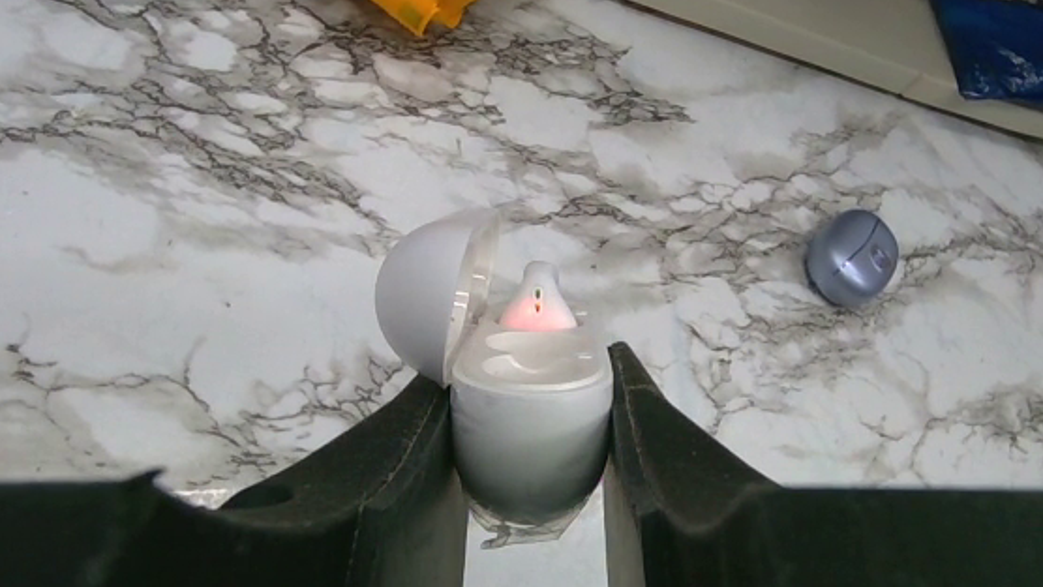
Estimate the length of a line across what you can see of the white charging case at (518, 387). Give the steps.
Real size: about 4.6 cm
Edge pixels: (432, 223), (579, 504)
Size in pixels = sqrt((579 - 432)^2 + (504 - 223)^2) = 317 px
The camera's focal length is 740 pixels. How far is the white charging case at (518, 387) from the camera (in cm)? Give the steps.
Distance = focal length * real size / size in pixels = 740 * 4.6 / 317 = 10.7 cm
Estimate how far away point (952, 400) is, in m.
0.427
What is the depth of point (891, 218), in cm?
47.4
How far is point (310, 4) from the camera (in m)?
0.351
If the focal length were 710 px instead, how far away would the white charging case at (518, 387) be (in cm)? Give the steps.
Distance = focal length * real size / size in pixels = 710 * 4.6 / 317 = 10.3 cm
